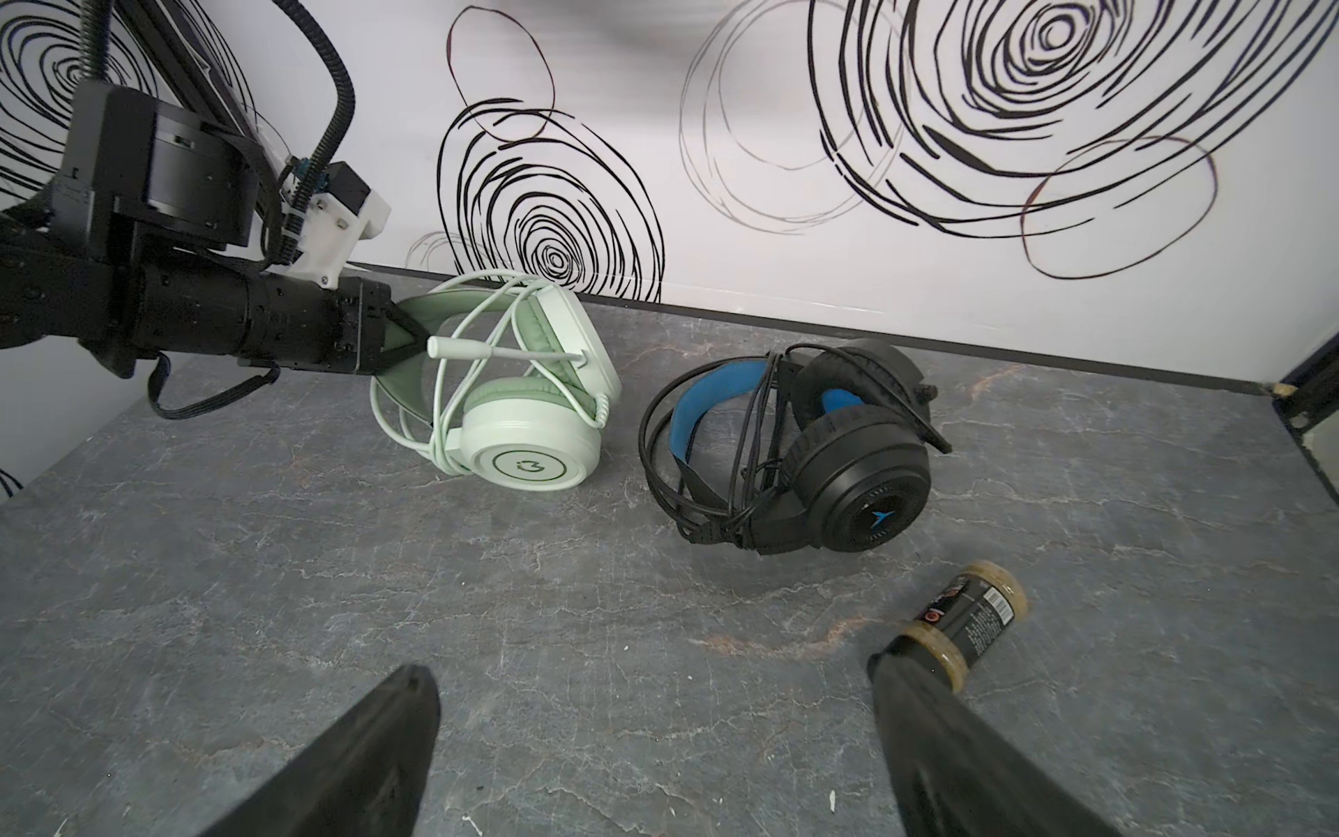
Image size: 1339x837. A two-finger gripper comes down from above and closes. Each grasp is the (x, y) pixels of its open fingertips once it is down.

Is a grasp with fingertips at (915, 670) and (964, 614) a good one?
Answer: No

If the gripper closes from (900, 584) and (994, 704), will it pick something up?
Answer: Yes

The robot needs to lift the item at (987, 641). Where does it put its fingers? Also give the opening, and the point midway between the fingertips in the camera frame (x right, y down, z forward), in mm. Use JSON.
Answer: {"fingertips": [[911, 593], [994, 674]], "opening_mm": 58, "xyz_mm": [192, 131, 303]}

